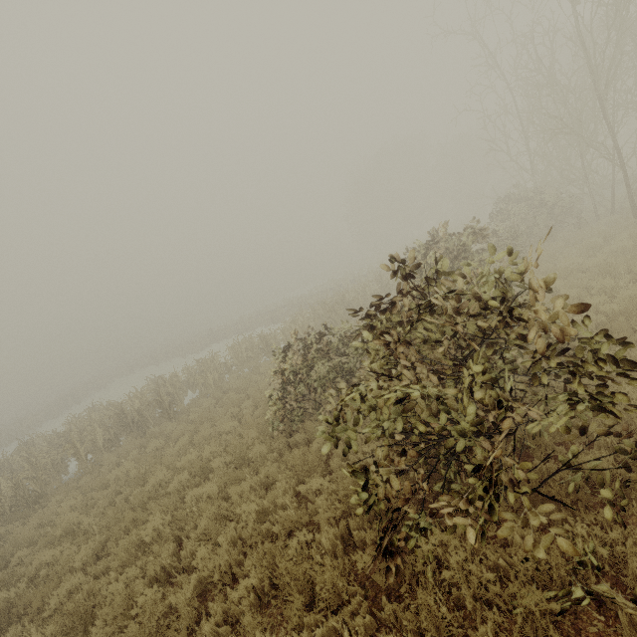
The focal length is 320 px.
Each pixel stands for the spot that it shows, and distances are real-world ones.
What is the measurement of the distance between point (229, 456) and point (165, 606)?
11.6ft

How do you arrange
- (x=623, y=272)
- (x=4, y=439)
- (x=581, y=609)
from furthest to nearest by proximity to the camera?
(x=4, y=439) → (x=623, y=272) → (x=581, y=609)

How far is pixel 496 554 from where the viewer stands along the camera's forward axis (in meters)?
3.80

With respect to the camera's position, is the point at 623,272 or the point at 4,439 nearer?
the point at 623,272

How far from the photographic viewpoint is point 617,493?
13.5ft

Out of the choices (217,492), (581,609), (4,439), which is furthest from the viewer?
(4,439)

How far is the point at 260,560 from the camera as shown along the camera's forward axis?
4922mm

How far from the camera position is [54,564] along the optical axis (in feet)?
24.6

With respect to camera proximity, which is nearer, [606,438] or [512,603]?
[512,603]

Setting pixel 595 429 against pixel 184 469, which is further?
pixel 184 469

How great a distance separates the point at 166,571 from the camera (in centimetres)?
602

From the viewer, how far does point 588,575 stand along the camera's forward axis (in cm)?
328

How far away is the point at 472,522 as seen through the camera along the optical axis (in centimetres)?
277

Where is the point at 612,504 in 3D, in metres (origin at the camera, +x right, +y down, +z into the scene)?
(3.15, 1.99, 3.41)

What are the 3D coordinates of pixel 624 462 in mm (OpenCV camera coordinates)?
(3346, 1573, 3482)

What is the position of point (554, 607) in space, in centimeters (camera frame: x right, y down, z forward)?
(211, 259, 285)

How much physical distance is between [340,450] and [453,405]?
14.8 ft

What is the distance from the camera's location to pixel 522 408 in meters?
3.13

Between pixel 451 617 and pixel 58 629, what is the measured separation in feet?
21.0

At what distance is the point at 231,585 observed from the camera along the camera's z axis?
5.22 meters

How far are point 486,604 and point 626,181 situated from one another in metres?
16.6

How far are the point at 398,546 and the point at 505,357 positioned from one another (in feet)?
9.68
